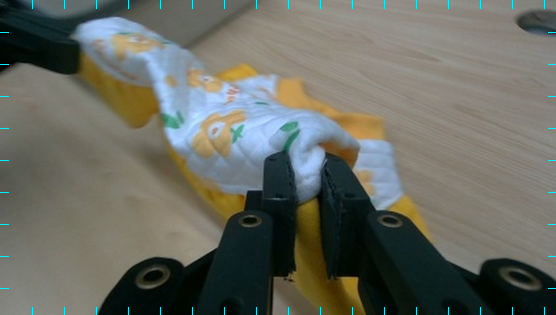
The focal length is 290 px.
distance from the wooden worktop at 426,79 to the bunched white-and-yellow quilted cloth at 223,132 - 22.5 centimetres
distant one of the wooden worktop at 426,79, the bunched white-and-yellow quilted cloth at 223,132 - the wooden worktop
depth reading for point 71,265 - 20.6 centimetres
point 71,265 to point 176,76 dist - 16.4 centimetres
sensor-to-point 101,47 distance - 16.0 centimetres
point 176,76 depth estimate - 15.3 centimetres
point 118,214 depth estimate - 22.7 centimetres
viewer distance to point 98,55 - 16.3 centimetres
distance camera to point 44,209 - 24.2 centimetres
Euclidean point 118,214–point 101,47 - 12.9 centimetres
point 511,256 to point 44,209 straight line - 34.6 centimetres
